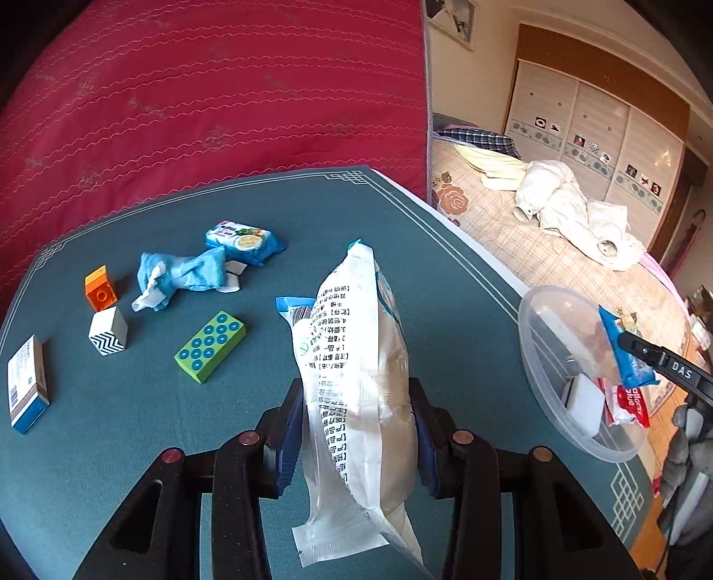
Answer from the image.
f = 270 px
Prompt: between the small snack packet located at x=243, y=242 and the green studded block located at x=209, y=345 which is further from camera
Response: the small snack packet

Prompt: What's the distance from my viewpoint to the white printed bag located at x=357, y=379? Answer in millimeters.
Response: about 93 millimeters

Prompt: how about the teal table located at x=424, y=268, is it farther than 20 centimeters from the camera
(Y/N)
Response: Y

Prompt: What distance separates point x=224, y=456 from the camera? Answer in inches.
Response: about 2.6 inches

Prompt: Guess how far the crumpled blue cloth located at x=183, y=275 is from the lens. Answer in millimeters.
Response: about 222 millimeters

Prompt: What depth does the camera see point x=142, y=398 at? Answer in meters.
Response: about 0.164 meters

